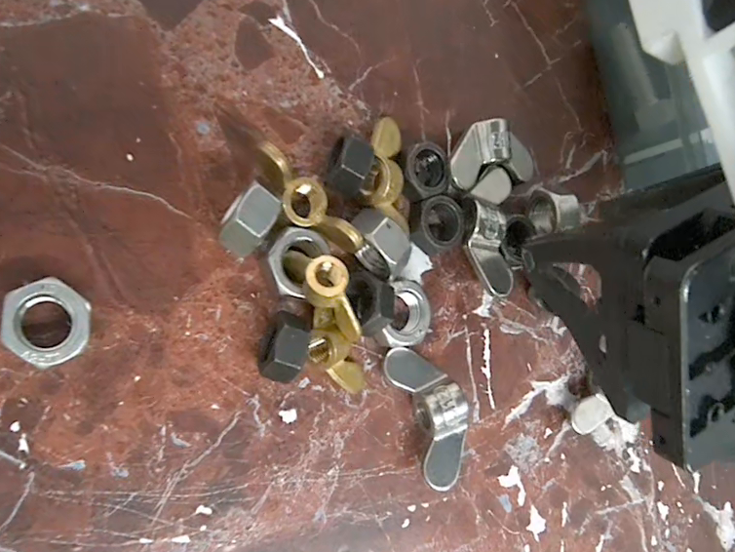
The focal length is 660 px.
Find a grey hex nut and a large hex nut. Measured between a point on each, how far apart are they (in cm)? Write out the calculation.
Grey hex nut: at (249, 218), depth ≈ 21.7 cm
Large hex nut: at (48, 292), depth ≈ 19.8 cm
Difference in the image plane ≈ 6.1 cm
Depth difference = 21.7 - 19.8 = 1.9 cm
Straight-line distance = sqrt(difference in the image plane^2 + depth difference^2) = sqrt(6.1^2 + 1.9^2) = 6.4 cm
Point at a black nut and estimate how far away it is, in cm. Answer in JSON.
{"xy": [288, 340], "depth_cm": 22.4}
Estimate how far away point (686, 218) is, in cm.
19.6
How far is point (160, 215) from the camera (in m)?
0.23
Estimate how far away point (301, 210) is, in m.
0.25
